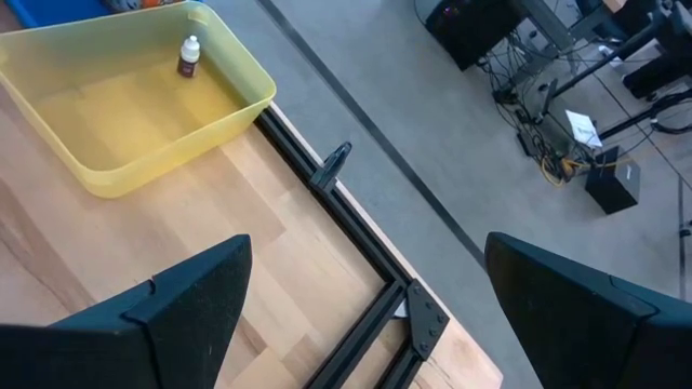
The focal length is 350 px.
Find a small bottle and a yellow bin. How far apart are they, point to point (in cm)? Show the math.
Small bottle: pixel (188, 59), depth ≈ 35.3 cm
Yellow bin: pixel (128, 118), depth ≈ 32.6 cm
Offset in the image plane ≈ 7.9 cm
Depth offset = 35.3 − 32.6 = 2.7 cm
Distance = √(offset in the image plane² + depth offset²) = √(7.9² + 2.7²) = 8.3 cm
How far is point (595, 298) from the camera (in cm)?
6.7
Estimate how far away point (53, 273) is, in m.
0.251
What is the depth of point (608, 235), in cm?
239.8
